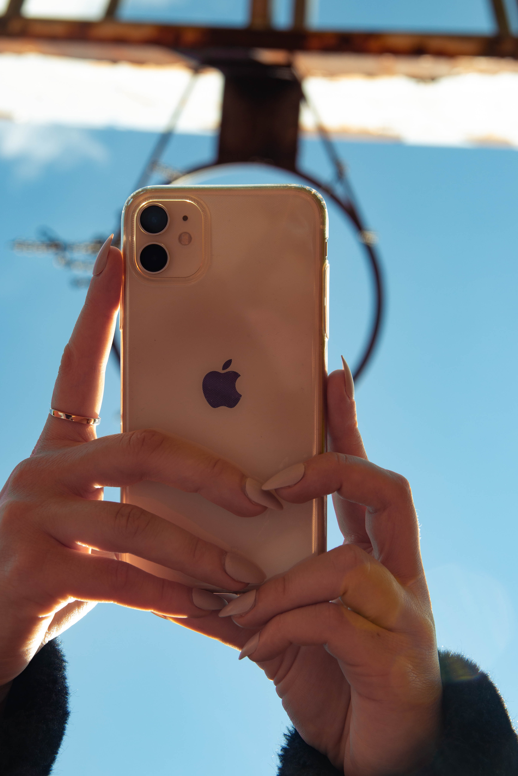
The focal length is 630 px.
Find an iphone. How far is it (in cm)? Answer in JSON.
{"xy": [229, 350], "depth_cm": 23.5}
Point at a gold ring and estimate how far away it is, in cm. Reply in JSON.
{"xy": [75, 417], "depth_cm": 23.8}
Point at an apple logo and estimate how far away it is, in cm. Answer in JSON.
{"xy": [221, 387], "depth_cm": 23.6}
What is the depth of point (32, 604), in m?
0.204
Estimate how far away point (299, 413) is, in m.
0.231
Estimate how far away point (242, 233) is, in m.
0.243
